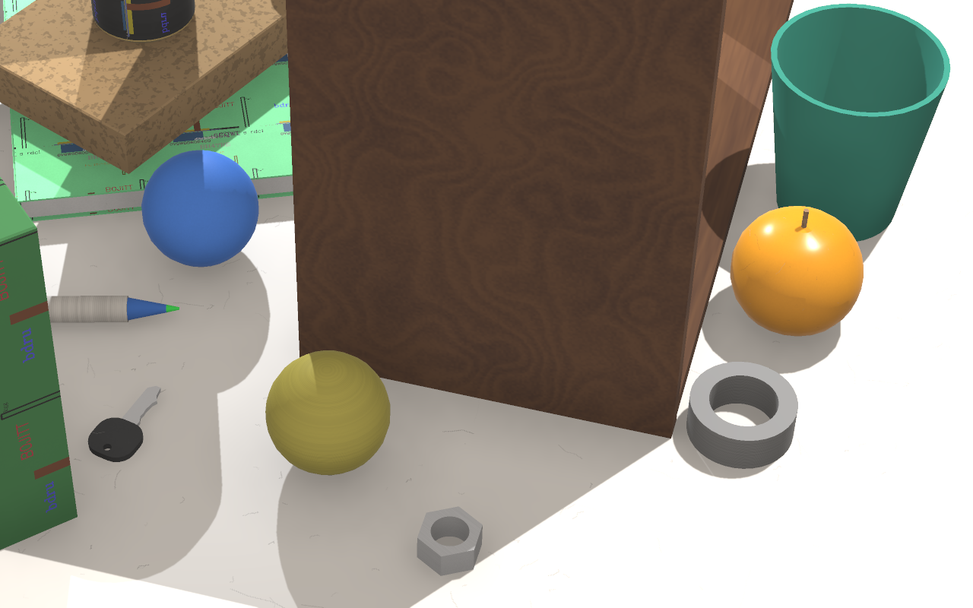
Give me the direct distance from the nut @ [449, 527] to the key @ [122, 430]. No need to be exact.

about 16 centimetres

Depth estimate for the key @ [122, 430], please. No need to be exact.

about 111 centimetres

Is the distance from the camera to the nut @ [449, 527] greater than the distance to the surface at [938, 27]? True or false?

false

Range to the ball @ [200, 208]? No need to be exact.

about 116 centimetres

Along the viewing direction, how far away is the surface at [875, 366]? No need to be exact.

about 116 centimetres

